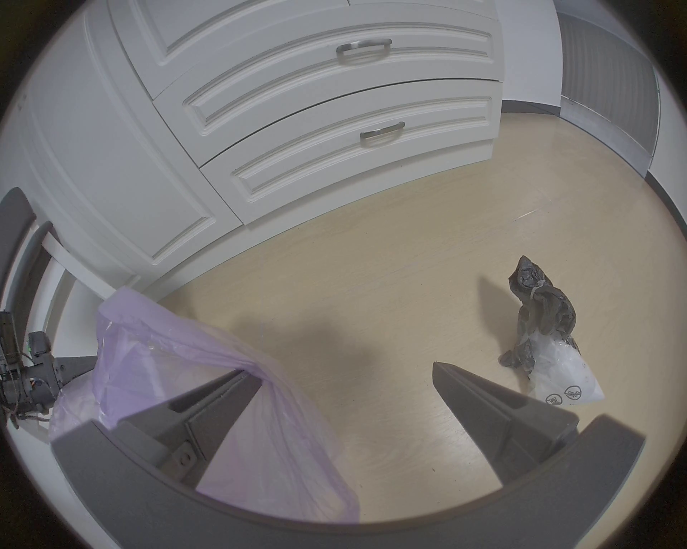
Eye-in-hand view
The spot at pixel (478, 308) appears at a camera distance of 26 cm.
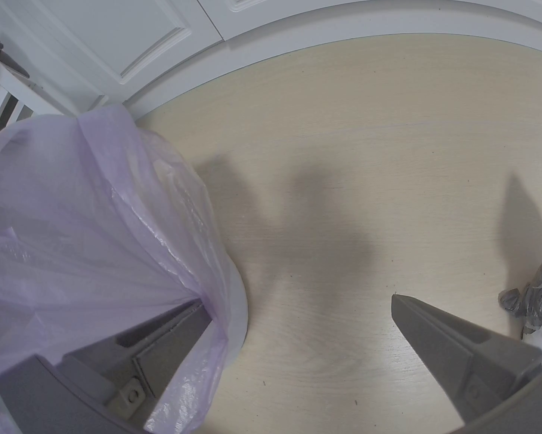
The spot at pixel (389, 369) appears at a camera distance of 14 cm.
